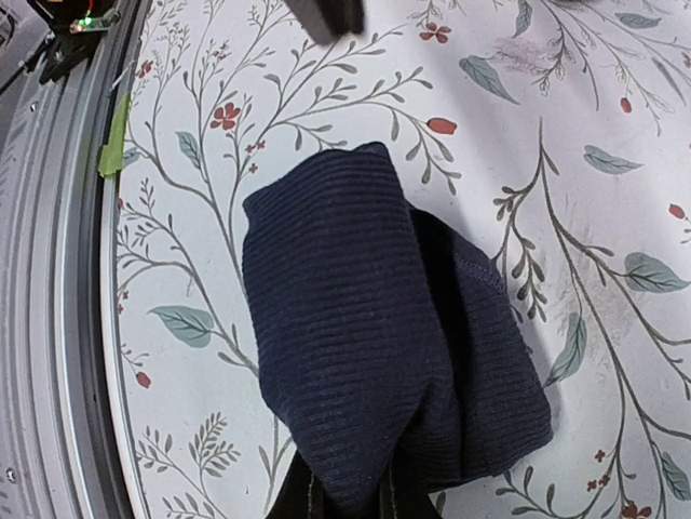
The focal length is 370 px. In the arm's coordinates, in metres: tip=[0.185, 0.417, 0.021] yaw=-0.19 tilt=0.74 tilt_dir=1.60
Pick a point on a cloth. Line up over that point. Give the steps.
Cloth: pixel (390, 341)
Spot straight below the gripper: (352, 445)
Offset right in the image: about 0.014 m
Offset up in the image: about 0.028 m
Image right, in the arm's axes = (cos(yaw), sin(yaw)) = (cos(-0.19), sin(-0.19)) = (0.982, -0.189)
Image up, in the arm's axes = (-sin(yaw), cos(yaw)) = (0.189, 0.982)
Move = offset right * image right + offset up * image up = 0.014 * (0.982, -0.189) + 0.028 * (0.189, 0.982) = (0.019, 0.025) m
Goal = tip + move = (0.185, 0.417) + (0.019, 0.025) = (0.204, 0.442) m
Length of the move = sqrt(0.019^2 + 0.025^2) = 0.031 m
Lined up to begin with (within 0.02 m)? 0.031 >= 0.02, so no
